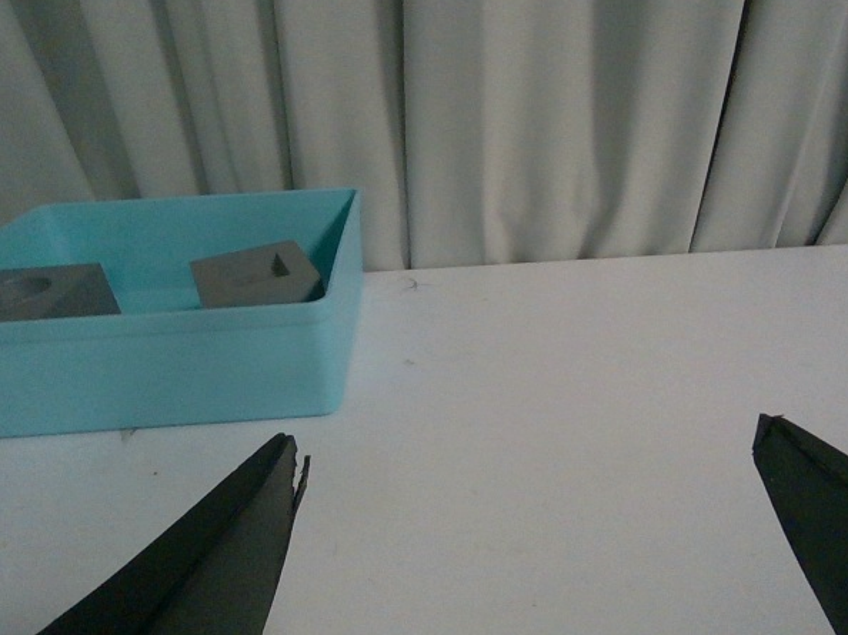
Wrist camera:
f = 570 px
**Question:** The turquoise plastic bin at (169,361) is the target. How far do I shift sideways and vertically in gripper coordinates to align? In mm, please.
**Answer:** Move the gripper 206 millimeters to the left and 154 millimeters down.

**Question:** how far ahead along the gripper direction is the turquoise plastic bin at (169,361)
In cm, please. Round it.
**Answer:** 24 centimeters from the fingertips.

